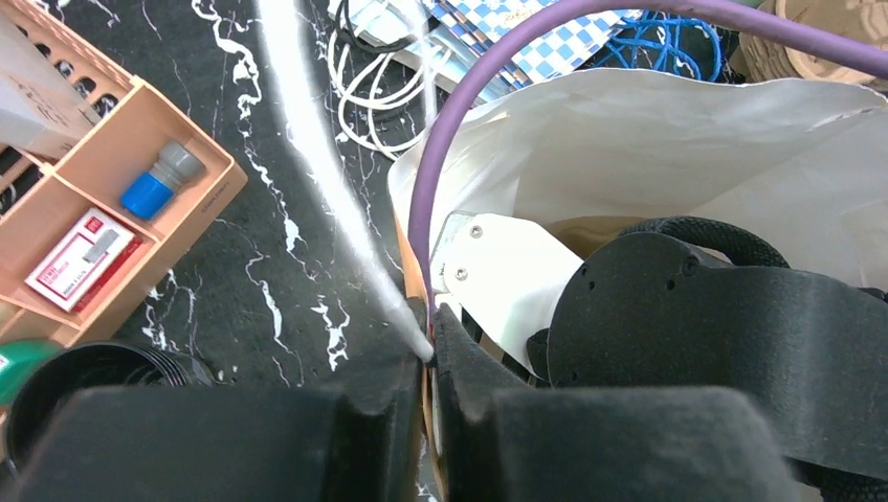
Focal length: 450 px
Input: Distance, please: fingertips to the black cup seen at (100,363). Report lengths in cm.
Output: 25.1
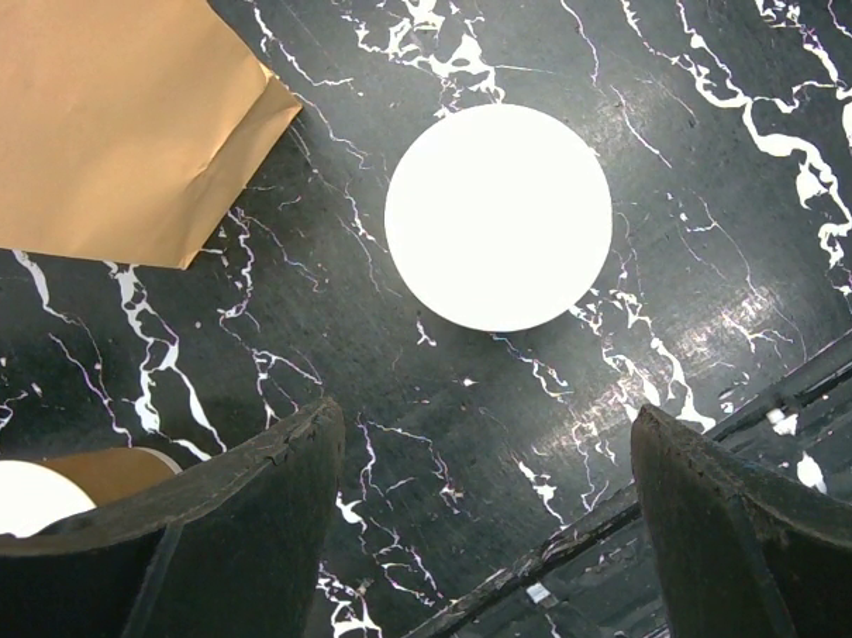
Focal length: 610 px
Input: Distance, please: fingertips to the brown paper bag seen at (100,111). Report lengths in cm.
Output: 17.7
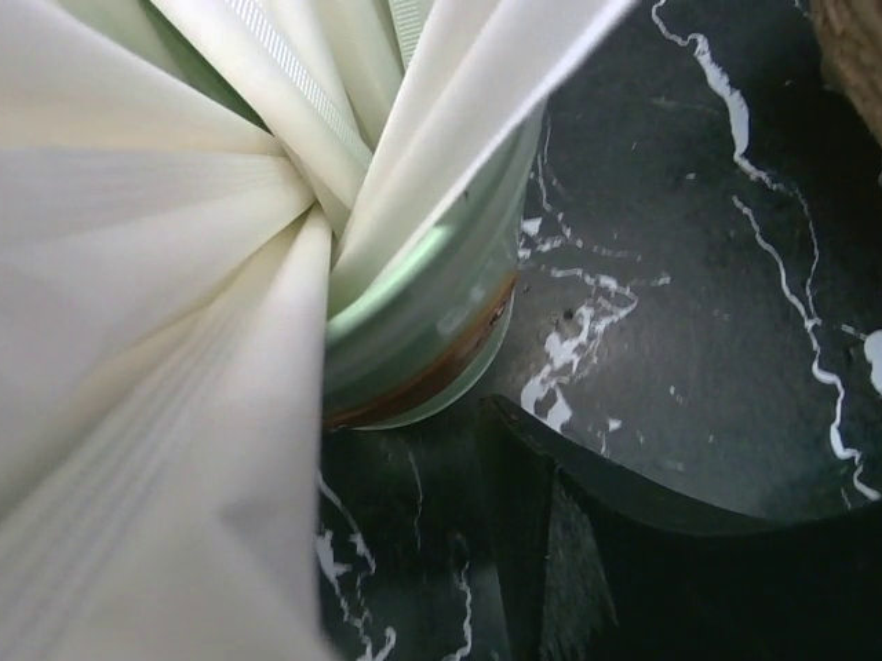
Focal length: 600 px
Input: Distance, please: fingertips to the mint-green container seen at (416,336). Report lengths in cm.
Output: 3.2
